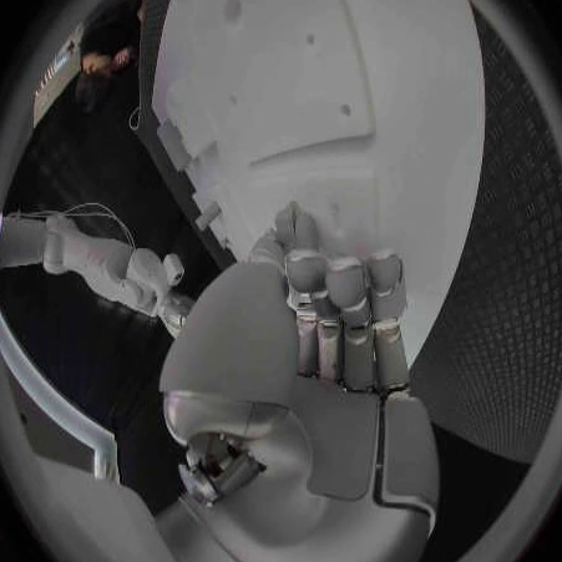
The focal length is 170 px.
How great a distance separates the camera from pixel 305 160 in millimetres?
100

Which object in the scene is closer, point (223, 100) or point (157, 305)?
point (223, 100)

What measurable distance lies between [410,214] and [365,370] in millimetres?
72

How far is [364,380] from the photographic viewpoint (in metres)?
0.08

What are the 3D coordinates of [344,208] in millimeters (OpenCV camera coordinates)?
(39, -36, 96)

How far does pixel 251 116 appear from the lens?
95 millimetres

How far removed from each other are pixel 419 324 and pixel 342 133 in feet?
0.43

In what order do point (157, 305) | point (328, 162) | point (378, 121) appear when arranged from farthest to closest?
point (157, 305) → point (328, 162) → point (378, 121)

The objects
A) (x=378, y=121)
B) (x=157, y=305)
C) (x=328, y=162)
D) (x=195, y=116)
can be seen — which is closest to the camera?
(x=378, y=121)

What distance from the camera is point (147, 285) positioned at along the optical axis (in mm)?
288

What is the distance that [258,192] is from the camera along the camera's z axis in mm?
150

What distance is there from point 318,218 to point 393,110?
0.245 feet

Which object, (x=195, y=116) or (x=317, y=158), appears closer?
(x=317, y=158)

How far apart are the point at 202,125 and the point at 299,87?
0.414 feet

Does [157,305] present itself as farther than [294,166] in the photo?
Yes

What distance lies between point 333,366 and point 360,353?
0.66 inches

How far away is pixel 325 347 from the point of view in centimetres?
9.1

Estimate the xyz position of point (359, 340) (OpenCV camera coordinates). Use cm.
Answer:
(4.2, 2.6, 8.4)

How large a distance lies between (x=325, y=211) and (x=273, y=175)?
5.2 centimetres

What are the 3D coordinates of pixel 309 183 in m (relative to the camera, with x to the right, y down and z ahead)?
(0.018, -0.051, 0.102)

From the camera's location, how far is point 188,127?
0.15m

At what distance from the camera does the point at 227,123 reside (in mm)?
121

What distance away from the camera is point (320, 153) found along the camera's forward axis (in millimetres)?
90
